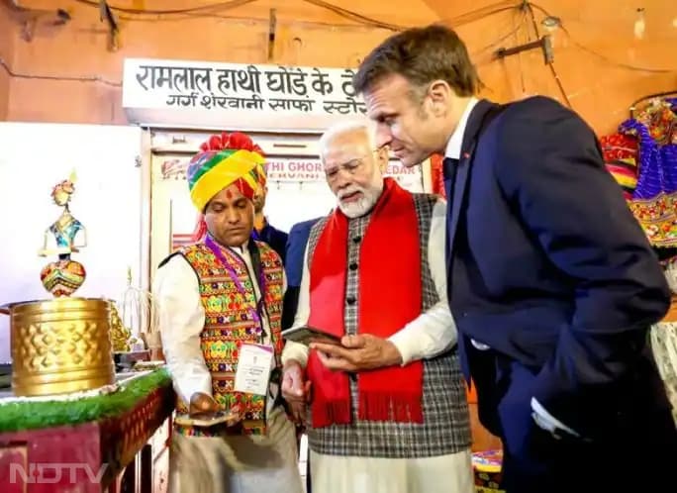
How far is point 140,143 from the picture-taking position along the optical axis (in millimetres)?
3242

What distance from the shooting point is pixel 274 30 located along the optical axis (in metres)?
3.82

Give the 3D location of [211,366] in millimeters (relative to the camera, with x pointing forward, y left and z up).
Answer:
(1506, 340, -321)

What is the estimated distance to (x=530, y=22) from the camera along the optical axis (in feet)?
13.8

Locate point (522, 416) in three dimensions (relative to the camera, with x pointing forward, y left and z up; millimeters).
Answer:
(961, -313, -290)

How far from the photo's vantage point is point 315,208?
3.65m

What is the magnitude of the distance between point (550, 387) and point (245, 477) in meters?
0.97

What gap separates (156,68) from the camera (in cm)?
329

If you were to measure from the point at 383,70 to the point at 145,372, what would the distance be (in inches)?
41.7

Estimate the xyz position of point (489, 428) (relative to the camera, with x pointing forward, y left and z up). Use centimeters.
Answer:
(115, -31, -37)

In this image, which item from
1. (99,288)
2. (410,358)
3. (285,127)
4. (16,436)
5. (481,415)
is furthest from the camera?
(285,127)

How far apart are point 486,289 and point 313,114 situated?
2.63m

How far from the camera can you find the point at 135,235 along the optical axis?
3154 mm

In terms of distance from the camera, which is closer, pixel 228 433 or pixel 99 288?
pixel 228 433

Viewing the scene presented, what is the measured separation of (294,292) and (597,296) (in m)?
1.03

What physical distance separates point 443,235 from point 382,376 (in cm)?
42

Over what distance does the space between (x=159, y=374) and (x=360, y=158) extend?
83 centimetres

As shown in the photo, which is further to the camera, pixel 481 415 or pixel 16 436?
pixel 481 415

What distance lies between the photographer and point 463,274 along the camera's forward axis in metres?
1.06

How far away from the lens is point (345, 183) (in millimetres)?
1601

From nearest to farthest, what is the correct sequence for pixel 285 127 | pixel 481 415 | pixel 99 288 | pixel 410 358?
pixel 481 415 < pixel 410 358 < pixel 99 288 < pixel 285 127

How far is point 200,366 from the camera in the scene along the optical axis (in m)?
1.45
